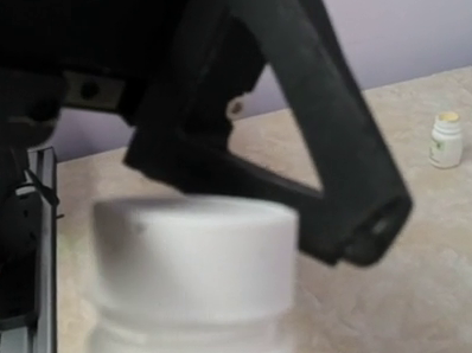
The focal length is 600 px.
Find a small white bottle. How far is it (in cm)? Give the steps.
Pixel: (447, 143)
Endpoints: (444, 167), (450, 111)
Span in pixels = sqrt((450 - 444)^2 + (167 - 111)^2) = 56 px
Physical span ≈ 5.3 cm
Depth = focal length * physical span / span in pixels = 600 * 5.3 / 56 = 56.8 cm
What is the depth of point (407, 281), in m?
0.43
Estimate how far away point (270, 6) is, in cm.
11.8
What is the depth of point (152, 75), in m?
0.16
